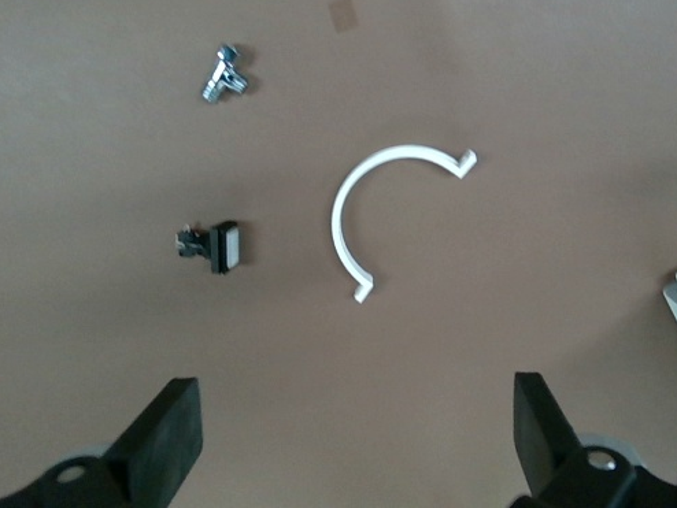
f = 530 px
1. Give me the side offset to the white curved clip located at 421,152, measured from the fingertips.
Right by 1.5 inches
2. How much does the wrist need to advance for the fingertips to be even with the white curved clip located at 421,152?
15.4 inches
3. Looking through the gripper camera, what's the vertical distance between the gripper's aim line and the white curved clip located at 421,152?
Up by 2.4 inches
